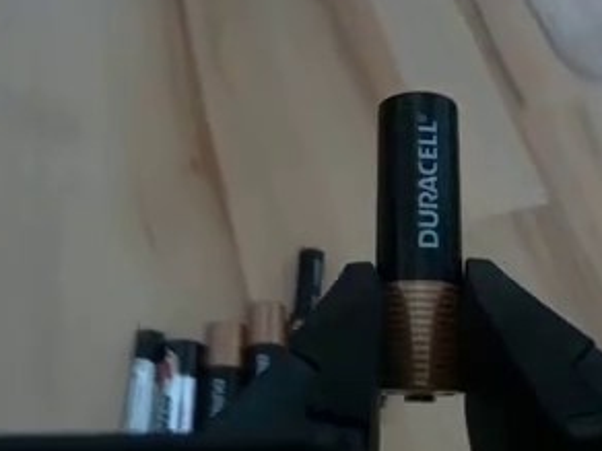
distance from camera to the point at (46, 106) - 290 mm
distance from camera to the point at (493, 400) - 81 mm
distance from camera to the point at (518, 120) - 301 mm
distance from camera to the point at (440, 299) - 102 mm
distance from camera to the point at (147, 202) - 270 mm
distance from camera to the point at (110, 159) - 279 mm
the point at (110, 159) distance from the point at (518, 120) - 180 mm
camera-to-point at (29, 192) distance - 270 mm
